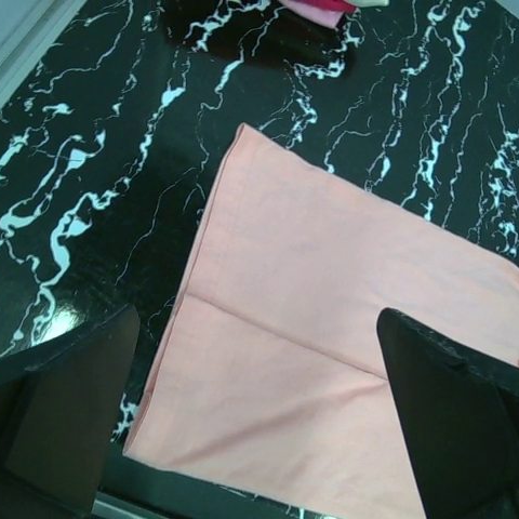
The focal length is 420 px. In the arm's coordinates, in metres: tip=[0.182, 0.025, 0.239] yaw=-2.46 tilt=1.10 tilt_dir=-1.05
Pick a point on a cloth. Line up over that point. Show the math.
Cloth: pixel (267, 400)
Going straight down, the gripper lands at: (178, 338)
Error right in the picture ~ 0.082 m
Error up in the picture ~ -0.054 m
Picture right, in the arm's axes = (cos(yaw), sin(yaw)) = (cos(-2.46), sin(-2.46)) = (-0.777, -0.630)
Picture up, in the arm's axes = (-sin(yaw), cos(yaw)) = (0.630, -0.777)
Move = error right * picture right + error up * picture up = 0.082 * (-0.777, -0.630) + (-0.054) * (0.630, -0.777) = (-0.098, -0.010) m
Target = tip + move = (0.182, 0.025) + (-0.098, -0.010) = (0.084, 0.015) m
Distance to move = sqrt((-0.098)**2 + (-0.010)**2) = 0.099 m
Lined up before moving (within 0.02 m)? 0.099 >= 0.02, so no
